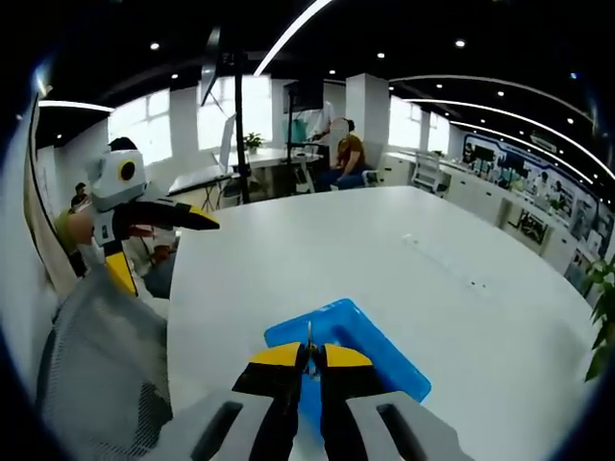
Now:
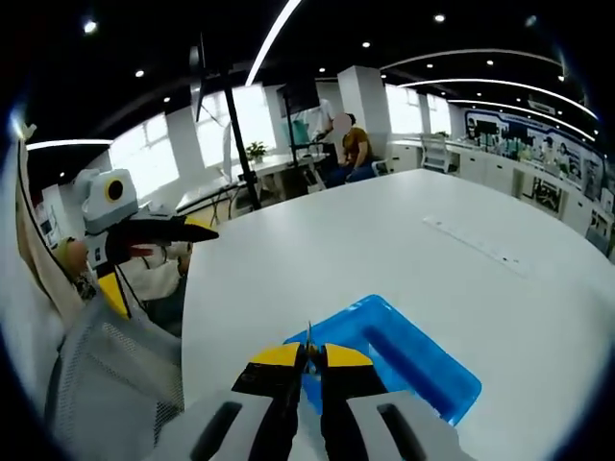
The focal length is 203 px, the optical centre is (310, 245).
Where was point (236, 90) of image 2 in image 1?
[245, 79]
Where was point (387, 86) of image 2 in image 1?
[393, 99]
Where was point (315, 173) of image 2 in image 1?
[306, 172]
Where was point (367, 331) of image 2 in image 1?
[336, 330]
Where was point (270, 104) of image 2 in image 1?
[274, 97]
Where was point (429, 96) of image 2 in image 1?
[432, 114]
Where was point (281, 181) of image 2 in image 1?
[271, 174]
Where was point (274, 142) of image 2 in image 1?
[271, 136]
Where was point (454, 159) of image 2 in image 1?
[444, 180]
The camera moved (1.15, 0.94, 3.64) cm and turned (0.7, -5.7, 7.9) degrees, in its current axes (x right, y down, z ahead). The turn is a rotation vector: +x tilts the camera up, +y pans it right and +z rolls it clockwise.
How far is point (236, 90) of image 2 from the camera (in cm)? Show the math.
In image 1: (245, 79)
Lens distortion: too large to triangulate
Depth by eye ≈ 298.5 cm
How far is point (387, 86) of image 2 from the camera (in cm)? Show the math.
In image 1: (393, 99)
Lens distortion: too large to triangulate
Depth by eye ≈ 346.1 cm
